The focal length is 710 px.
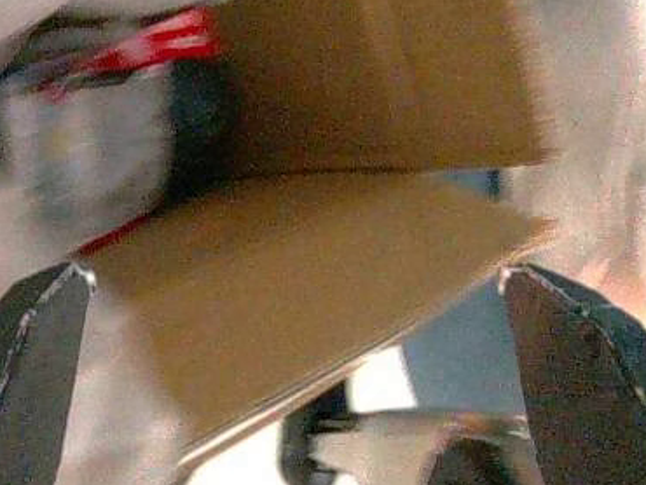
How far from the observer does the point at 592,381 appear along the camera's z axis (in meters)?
0.09

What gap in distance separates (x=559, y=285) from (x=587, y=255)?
1.711ft

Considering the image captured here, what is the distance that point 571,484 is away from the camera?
94mm

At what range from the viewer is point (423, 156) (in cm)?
43.7

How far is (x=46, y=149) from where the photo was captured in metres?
0.51

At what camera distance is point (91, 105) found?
0.52m

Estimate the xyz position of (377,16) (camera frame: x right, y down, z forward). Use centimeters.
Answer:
(3.2, -13.3, 41.9)

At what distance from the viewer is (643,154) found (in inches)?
21.22

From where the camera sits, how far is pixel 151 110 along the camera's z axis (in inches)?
21.74

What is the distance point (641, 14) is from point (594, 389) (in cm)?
50.6

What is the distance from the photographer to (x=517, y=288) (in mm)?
112

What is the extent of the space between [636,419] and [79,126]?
50.2cm

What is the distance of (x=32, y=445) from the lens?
0.08m

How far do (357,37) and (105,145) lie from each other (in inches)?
8.55

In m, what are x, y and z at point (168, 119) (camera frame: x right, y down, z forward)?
(-0.125, -0.099, 0.561)

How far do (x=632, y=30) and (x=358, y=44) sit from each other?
0.714 feet

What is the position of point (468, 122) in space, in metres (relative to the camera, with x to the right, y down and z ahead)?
(0.078, -0.065, 0.395)

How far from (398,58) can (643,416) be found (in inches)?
14.28
